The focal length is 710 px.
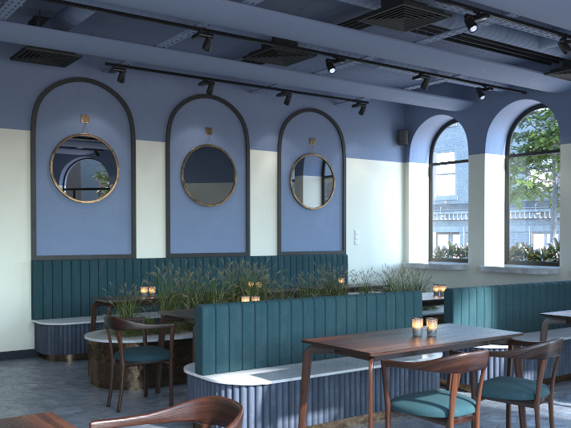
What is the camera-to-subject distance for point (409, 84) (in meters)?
11.6

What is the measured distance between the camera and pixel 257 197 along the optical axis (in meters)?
10.4

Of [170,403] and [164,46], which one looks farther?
[164,46]

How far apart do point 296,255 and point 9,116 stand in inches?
172

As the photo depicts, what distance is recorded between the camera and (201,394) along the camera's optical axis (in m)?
5.08

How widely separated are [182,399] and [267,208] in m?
4.58

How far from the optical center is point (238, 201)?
33.4 feet

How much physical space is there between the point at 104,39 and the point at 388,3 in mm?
3004

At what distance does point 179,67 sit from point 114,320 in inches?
142

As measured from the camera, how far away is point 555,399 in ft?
20.0

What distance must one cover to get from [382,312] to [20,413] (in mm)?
3086

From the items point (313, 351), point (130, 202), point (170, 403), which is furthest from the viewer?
point (130, 202)

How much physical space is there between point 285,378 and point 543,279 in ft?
19.7

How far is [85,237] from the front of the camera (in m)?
8.93

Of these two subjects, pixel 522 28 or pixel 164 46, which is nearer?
pixel 522 28

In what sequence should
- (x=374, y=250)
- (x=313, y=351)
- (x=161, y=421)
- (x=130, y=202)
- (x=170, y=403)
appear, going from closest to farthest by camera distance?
(x=161, y=421)
(x=313, y=351)
(x=170, y=403)
(x=130, y=202)
(x=374, y=250)

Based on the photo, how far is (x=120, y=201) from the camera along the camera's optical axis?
919 cm

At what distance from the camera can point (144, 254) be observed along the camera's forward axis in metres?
9.35

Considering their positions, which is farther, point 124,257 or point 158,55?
point 124,257

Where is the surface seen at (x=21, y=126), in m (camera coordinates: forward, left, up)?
(8.54, 3.09, 1.02)

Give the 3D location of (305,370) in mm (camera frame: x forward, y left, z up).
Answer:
(4666, -133, -1036)

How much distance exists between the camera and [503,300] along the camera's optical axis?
6914 millimetres

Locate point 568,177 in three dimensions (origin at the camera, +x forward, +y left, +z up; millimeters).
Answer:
(9444, -3809, 487)
